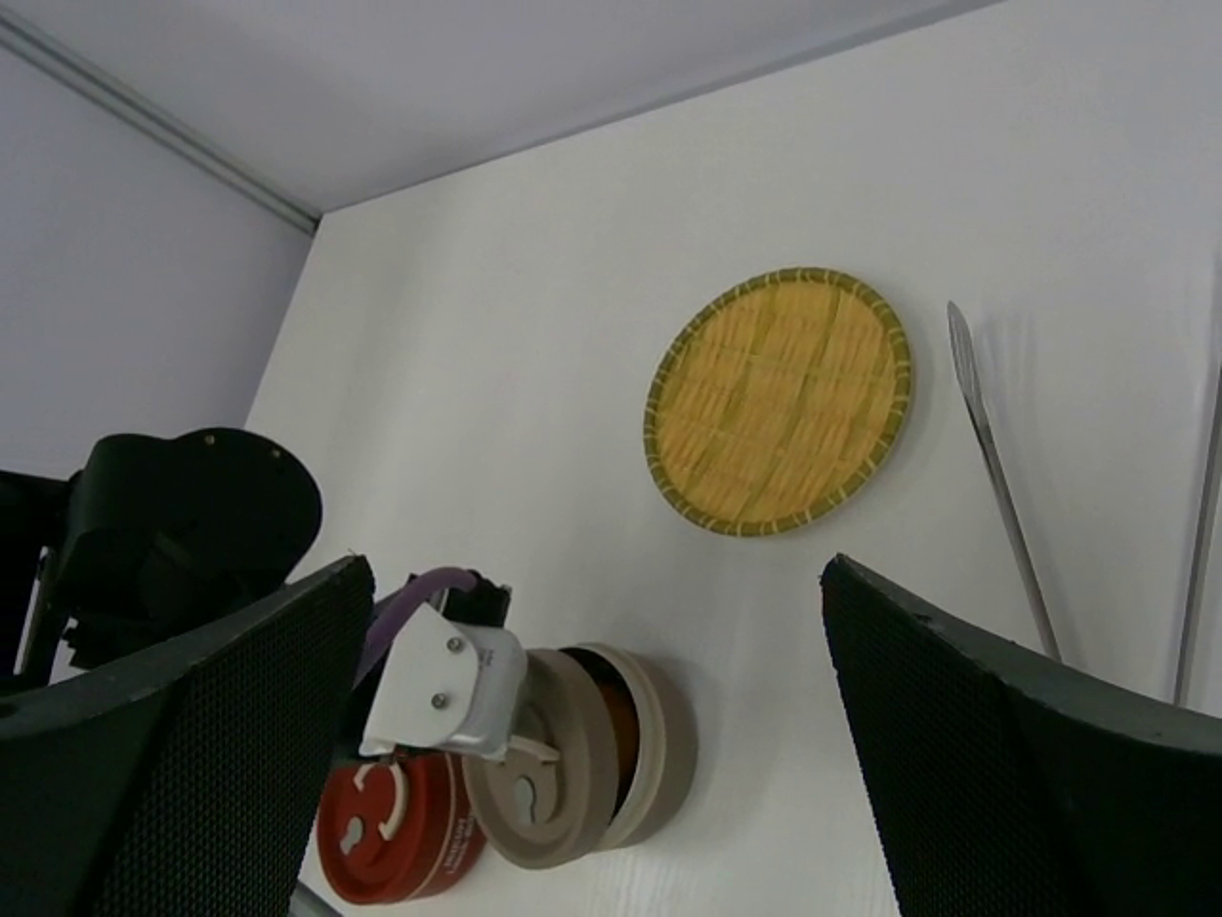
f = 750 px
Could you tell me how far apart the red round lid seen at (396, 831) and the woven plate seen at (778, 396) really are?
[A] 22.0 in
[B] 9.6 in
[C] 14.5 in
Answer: C
